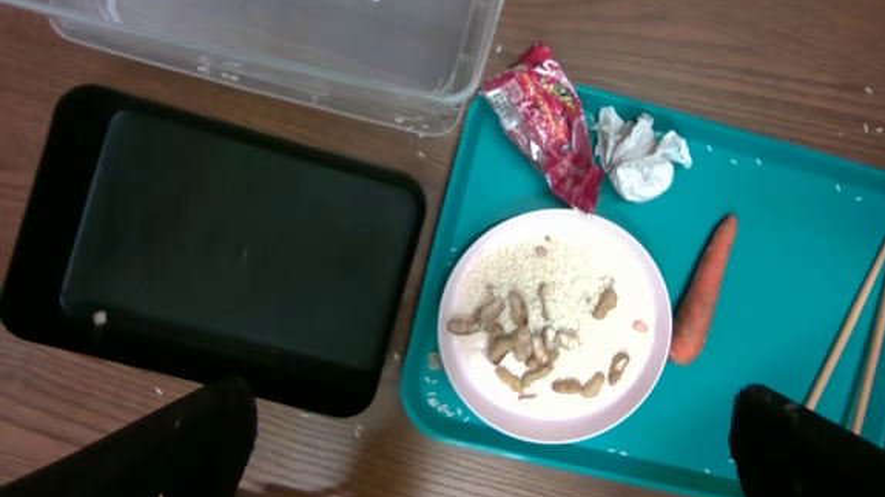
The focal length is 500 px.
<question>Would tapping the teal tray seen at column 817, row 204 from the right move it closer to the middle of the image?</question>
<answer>yes</answer>
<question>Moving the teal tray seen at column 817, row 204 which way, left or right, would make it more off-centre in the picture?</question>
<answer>right</answer>
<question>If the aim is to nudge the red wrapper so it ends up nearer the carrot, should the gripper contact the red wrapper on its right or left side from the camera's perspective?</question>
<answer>left</answer>
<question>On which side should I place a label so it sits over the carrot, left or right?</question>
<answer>right</answer>
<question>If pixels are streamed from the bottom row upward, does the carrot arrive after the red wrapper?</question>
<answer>no</answer>
